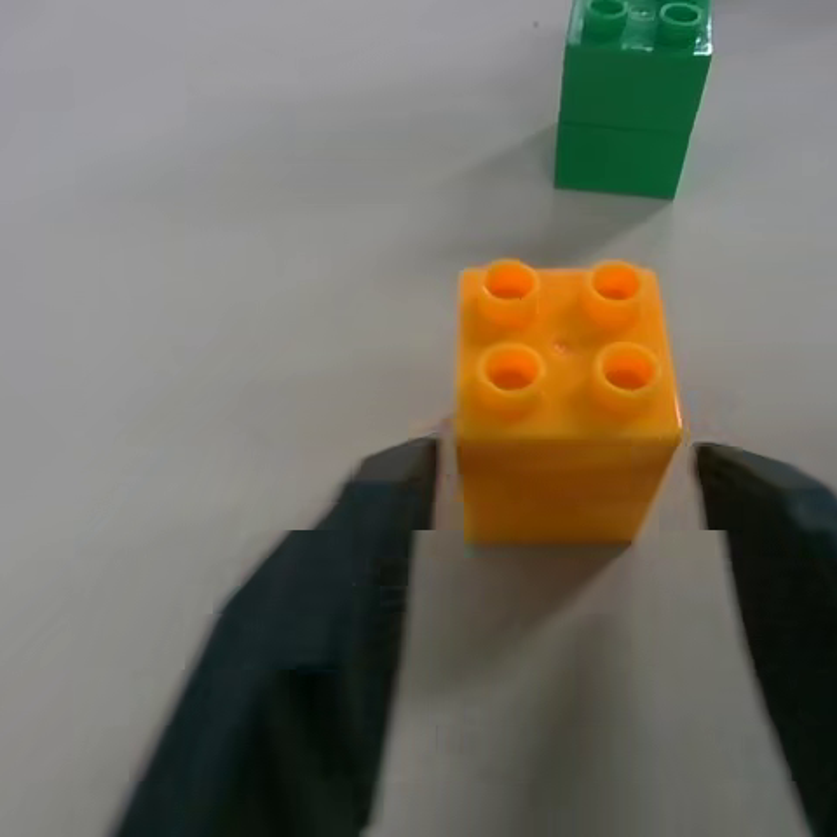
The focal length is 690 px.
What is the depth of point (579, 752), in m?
0.104
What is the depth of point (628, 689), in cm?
10.9
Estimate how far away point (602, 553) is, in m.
0.122
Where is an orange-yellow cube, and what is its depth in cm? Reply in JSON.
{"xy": [567, 422], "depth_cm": 9.8}
